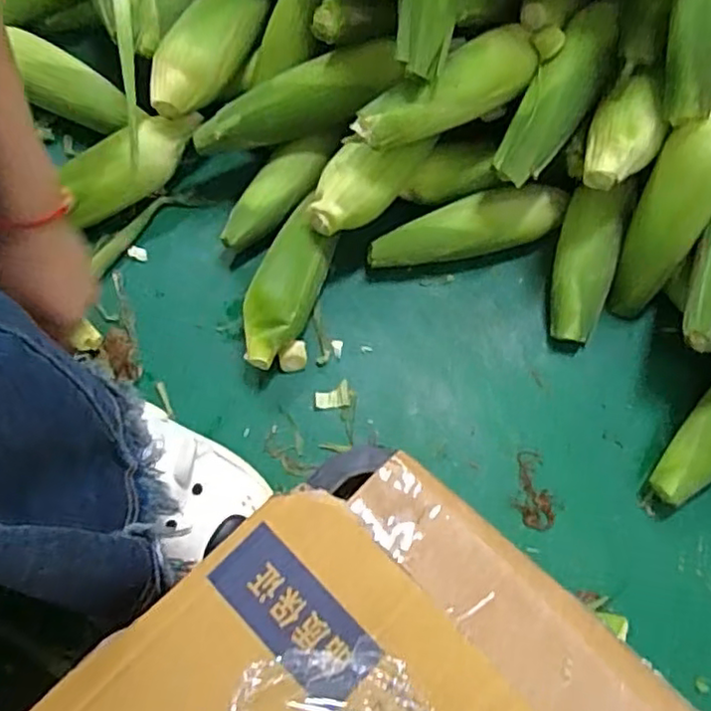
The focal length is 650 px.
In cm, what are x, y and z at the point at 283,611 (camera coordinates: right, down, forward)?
(-3.3, 11.8, 30.7)

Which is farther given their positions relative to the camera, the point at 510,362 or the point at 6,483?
the point at 510,362

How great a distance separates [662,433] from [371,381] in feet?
0.963

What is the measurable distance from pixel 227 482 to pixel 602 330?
0.409m

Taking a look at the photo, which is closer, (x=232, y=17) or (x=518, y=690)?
(x=518, y=690)

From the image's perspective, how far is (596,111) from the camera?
590 mm

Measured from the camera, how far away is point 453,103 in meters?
0.578

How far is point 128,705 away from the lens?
0.293m

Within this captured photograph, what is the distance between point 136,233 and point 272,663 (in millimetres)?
534

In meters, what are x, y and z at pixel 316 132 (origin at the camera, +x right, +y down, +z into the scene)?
(-0.039, -0.228, 0.654)

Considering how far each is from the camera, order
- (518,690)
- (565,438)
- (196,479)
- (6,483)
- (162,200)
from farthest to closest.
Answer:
1. (162,200)
2. (565,438)
3. (196,479)
4. (518,690)
5. (6,483)

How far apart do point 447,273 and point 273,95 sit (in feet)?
0.829

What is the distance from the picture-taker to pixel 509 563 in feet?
1.069

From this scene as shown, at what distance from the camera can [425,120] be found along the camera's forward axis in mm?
576

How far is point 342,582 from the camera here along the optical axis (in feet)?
1.020

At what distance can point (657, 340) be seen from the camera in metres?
0.670

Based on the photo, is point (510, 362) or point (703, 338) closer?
point (703, 338)

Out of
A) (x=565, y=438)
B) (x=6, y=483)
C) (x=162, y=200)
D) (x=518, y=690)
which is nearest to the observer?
(x=6, y=483)

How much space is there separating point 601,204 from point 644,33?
15.4 cm

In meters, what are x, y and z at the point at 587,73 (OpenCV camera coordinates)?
(0.216, -0.264, 0.590)

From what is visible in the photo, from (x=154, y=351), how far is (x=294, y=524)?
0.396 metres

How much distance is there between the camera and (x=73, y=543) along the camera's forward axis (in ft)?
0.910

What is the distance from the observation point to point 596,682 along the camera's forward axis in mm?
302
